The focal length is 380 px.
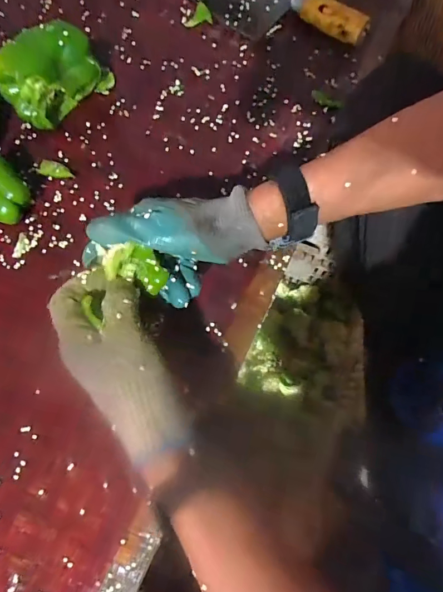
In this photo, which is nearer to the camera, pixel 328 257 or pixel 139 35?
pixel 139 35

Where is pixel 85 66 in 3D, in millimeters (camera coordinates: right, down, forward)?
(-149, -249, 425)

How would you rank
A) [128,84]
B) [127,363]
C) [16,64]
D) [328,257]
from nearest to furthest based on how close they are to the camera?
[127,363] < [16,64] < [128,84] < [328,257]

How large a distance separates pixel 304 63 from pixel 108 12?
0.257 meters

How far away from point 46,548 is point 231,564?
21.8 centimetres

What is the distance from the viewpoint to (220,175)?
0.452 metres

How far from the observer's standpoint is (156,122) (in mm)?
467

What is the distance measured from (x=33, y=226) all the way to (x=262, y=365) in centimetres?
41.2

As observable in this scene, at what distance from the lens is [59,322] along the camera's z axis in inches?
11.33

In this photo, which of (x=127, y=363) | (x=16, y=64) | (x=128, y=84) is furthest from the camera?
(x=128, y=84)

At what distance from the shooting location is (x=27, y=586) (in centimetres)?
33.9

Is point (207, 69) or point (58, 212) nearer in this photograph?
point (58, 212)

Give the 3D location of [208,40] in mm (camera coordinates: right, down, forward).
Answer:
(-16, -315, 490)

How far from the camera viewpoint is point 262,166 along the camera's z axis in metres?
0.457

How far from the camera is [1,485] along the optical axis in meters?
0.361

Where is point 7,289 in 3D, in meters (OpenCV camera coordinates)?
(-0.237, -0.007, 0.416)

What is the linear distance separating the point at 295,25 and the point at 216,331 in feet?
1.268

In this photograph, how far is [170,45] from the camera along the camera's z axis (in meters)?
0.488

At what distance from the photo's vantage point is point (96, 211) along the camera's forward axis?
43.9cm

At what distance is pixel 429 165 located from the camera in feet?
0.954

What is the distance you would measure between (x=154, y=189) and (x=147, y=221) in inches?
6.34

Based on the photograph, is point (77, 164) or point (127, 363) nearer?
point (127, 363)

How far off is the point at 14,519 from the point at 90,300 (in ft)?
0.784
